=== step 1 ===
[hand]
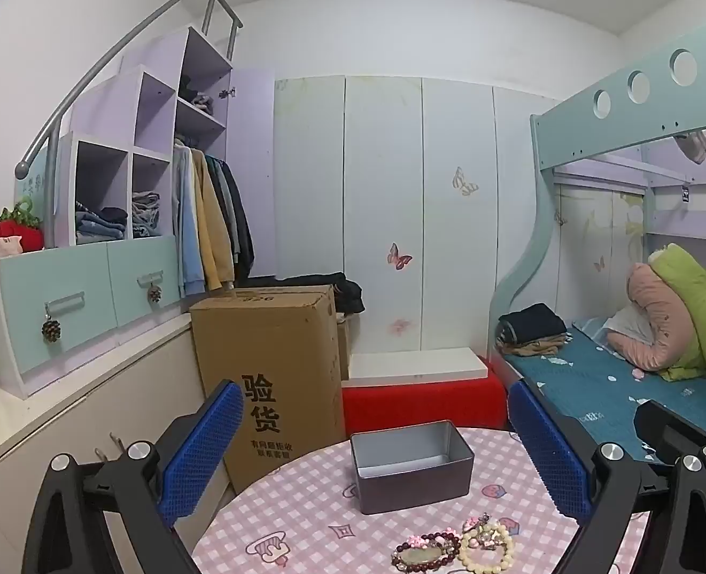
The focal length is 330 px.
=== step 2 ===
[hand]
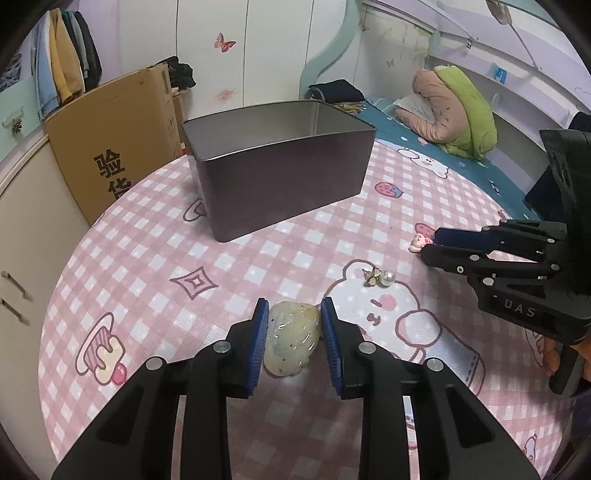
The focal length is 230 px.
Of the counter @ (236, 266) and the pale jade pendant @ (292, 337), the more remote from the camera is the counter.
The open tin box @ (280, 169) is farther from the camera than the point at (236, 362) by 0.07 m.
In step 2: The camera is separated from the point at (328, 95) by 1.13 m.
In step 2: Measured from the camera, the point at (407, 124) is 1.23 m away.
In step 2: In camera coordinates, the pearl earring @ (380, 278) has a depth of 0.15 m.
